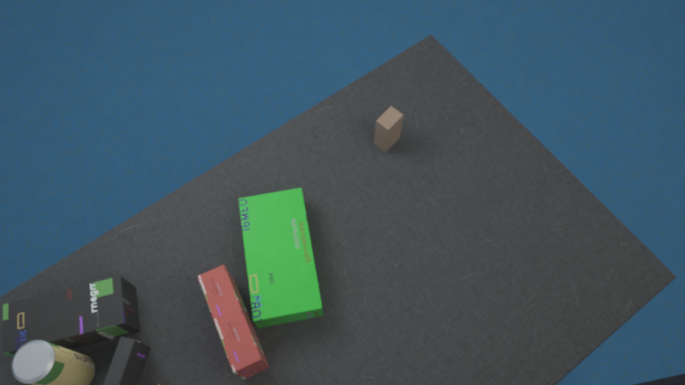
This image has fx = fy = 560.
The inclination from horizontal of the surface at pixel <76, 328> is 0°.
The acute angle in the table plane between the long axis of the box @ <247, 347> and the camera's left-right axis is 65°.
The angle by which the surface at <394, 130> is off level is 89°.
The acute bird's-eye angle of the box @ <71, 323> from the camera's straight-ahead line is 76°.
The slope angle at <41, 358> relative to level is 0°.
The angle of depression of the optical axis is 65°.
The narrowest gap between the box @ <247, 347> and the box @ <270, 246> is 6 millimetres.
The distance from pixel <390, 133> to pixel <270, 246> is 276 millimetres.
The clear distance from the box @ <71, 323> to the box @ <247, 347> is 112 millimetres.
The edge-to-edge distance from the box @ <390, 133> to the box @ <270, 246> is 164 millimetres.
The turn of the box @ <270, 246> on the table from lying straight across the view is 79°.
